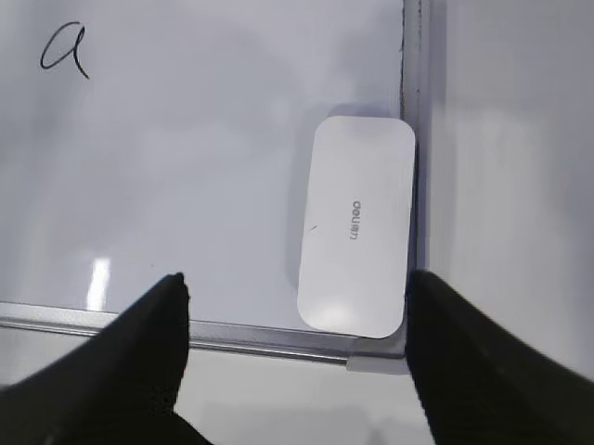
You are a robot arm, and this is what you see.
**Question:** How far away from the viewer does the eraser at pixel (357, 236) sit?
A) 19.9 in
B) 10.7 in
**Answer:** B

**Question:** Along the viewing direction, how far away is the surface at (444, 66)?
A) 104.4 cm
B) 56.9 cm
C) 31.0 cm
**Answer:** C

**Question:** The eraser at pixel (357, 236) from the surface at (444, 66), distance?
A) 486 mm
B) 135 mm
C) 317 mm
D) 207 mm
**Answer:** B

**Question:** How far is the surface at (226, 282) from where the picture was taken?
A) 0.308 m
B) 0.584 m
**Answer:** A

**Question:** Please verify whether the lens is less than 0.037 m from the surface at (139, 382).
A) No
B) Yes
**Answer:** A

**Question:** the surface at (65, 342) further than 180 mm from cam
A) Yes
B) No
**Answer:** A

